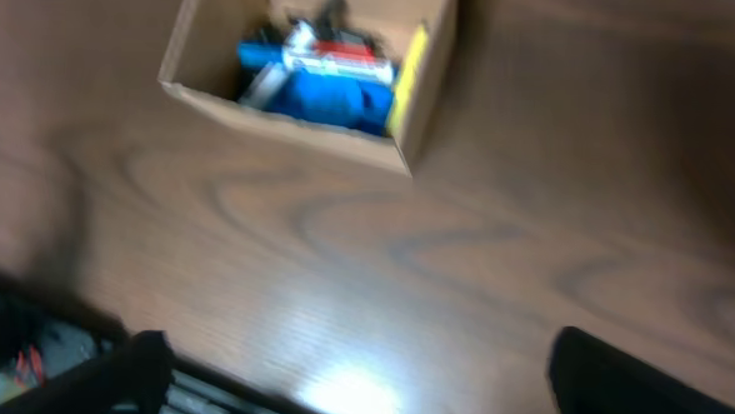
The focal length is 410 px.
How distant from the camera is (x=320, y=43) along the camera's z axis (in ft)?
1.178

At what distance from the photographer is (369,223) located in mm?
362

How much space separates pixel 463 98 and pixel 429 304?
18.2cm

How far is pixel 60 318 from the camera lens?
0.395m

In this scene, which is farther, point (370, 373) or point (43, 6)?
point (43, 6)

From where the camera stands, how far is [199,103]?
0.315 metres

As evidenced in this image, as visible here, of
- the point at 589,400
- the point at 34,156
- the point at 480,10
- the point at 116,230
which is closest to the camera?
the point at 589,400

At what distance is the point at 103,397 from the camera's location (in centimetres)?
7.0

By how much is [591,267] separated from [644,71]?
0.541 ft

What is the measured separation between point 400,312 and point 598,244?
0.552 ft

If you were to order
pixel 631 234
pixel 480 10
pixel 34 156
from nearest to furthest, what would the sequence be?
pixel 631 234 < pixel 480 10 < pixel 34 156

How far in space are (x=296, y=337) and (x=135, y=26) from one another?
0.372 metres

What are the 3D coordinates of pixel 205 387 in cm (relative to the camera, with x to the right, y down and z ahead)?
(-14.4, 16.1, 35.5)

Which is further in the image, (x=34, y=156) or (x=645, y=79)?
(x=34, y=156)

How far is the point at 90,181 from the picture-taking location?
42.3cm

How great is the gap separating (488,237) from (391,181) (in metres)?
0.095

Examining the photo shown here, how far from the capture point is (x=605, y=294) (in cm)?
32.0

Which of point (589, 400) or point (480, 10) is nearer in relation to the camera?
point (589, 400)

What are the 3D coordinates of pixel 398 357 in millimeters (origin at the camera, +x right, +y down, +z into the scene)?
(26, 128, 344)

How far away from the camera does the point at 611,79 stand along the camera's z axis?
1.109 feet

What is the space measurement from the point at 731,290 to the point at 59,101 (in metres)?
0.655

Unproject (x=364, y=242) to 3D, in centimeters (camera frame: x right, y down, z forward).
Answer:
(-0.3, 3.1, 36.1)

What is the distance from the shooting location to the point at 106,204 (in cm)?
41.6
